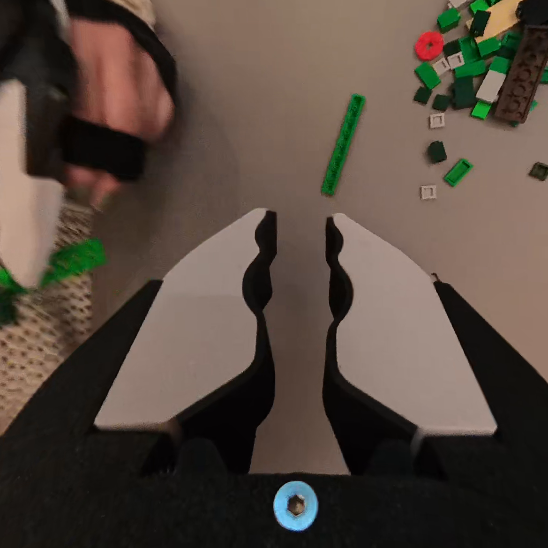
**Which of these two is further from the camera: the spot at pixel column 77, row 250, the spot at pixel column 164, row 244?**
spot at pixel column 164, row 244

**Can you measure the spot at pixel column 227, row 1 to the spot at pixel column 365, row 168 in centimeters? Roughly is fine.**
16

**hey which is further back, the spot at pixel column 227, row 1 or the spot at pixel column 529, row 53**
spot at pixel column 227, row 1

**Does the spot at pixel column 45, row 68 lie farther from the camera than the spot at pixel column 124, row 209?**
no

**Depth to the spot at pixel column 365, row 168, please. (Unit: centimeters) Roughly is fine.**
23

